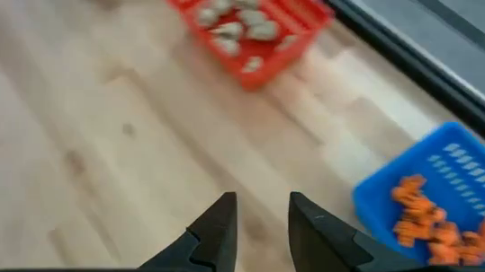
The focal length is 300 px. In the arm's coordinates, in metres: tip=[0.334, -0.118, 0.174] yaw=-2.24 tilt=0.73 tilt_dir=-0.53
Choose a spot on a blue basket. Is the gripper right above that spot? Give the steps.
Blue basket: at (444, 202)
Where the gripper would land: (274, 247)
Gap right in the image ≈ 0.163 m
Gap up in the image ≈ 0.041 m
Image right, in the arm's axes = (cos(yaw), sin(yaw)) = (cos(-2.24), sin(-2.24)) = (-0.620, -0.784)
Image up, in the arm's axes = (-sin(yaw), cos(yaw)) = (0.784, -0.620)
Move = gap right * image right + gap up * image up = 0.163 * (-0.620, -0.784) + 0.041 * (0.784, -0.620) = (-0.069, -0.153) m
Target = tip + move = (0.334, -0.118) + (-0.069, -0.153) = (0.265, -0.271) m
Length of the move = sqrt((-0.069)^2 + (-0.153)^2) = 0.168 m
Lined up (within 0.02 m)? 0.168 >= 0.02, so no
